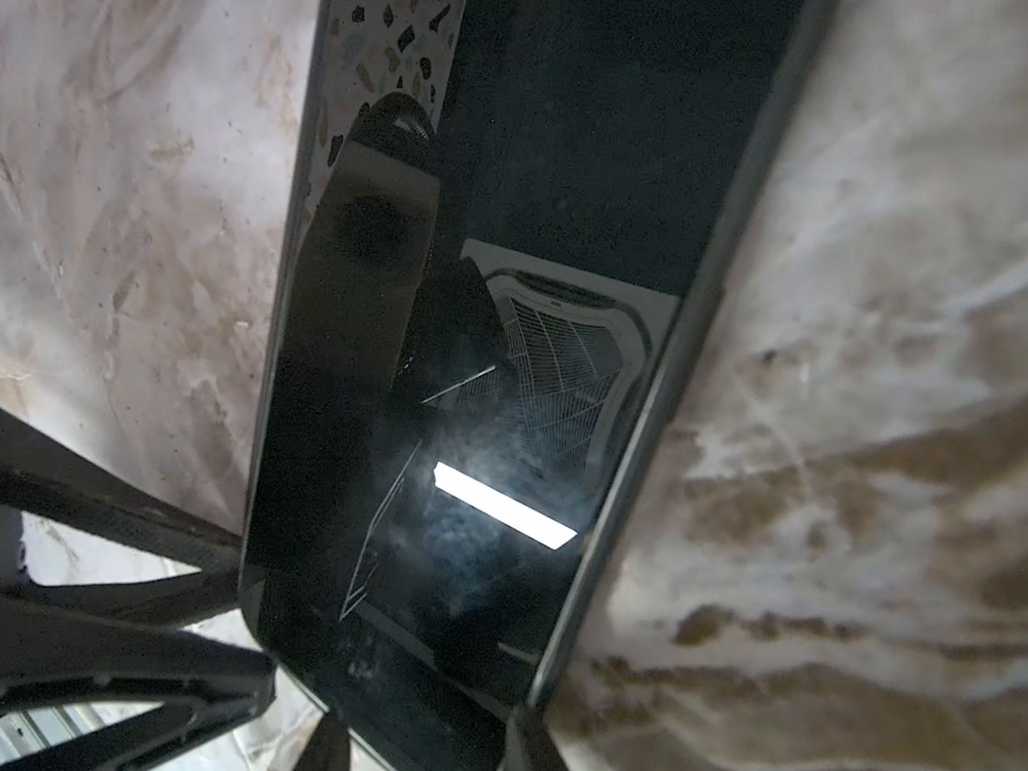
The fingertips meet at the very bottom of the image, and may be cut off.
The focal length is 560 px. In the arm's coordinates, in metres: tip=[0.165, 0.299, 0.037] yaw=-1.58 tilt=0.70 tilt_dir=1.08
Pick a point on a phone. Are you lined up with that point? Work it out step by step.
Phone: pixel (503, 278)
Spot straight below the gripper: (476, 688)
Error right in the image: about 0.004 m
Error up in the image: about 0.072 m
Image right, in the arm's axes = (cos(yaw), sin(yaw)) = (cos(-1.58), sin(-1.58)) = (-0.009, -1.000)
Image up, in the arm's axes = (-sin(yaw), cos(yaw)) = (1.000, -0.009)
Move = error right * image right + error up * image up = 0.004 * (-0.009, -1.000) + 0.072 * (1.000, -0.009) = (0.072, -0.005) m
Target = tip + move = (0.165, 0.299) + (0.072, -0.005) = (0.237, 0.294) m
Distance to move = sqrt(0.072^2 + (-0.005)^2) = 0.072 m
Lined up (within 0.02 m)? 0.072 >= 0.02, so no
